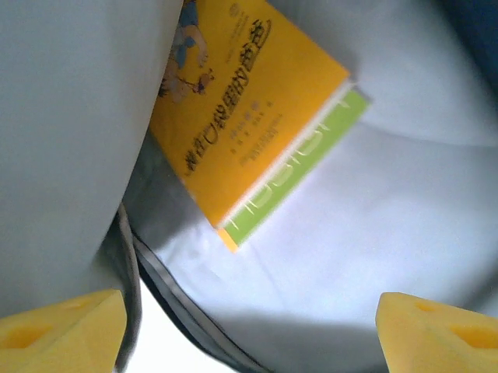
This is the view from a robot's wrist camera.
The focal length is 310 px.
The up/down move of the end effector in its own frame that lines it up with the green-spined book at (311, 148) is 0.9 cm up.
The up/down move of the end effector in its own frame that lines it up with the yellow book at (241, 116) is 2.3 cm up.
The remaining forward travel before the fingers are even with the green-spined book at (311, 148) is 12.4 cm.
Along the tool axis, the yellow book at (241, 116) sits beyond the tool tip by 14.9 cm.
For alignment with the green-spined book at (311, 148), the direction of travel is right.
